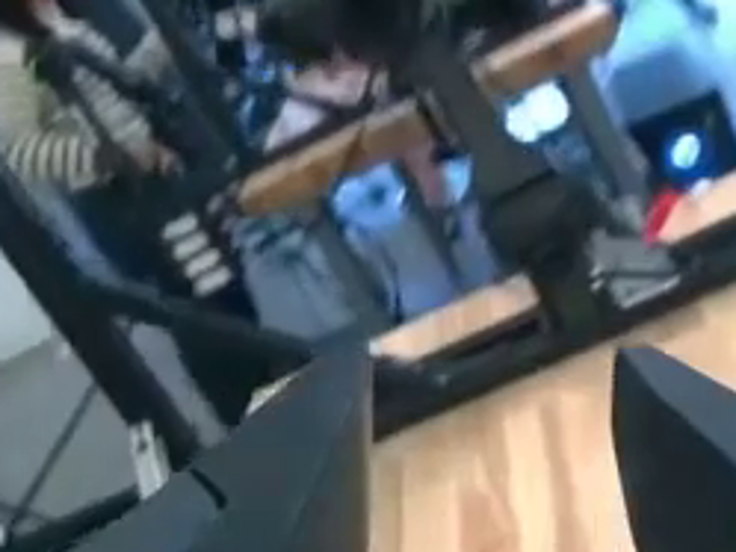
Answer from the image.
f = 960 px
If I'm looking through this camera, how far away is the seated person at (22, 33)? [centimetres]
Around 228.8 cm.
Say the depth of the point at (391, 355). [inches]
It's about 33.2 in away.
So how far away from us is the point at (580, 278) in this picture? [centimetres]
The camera is 77.7 cm from the point at (580, 278).
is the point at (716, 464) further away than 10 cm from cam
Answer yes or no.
No
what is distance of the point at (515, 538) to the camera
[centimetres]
Roughly 64.3 cm from the viewpoint.
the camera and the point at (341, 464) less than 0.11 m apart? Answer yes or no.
Yes
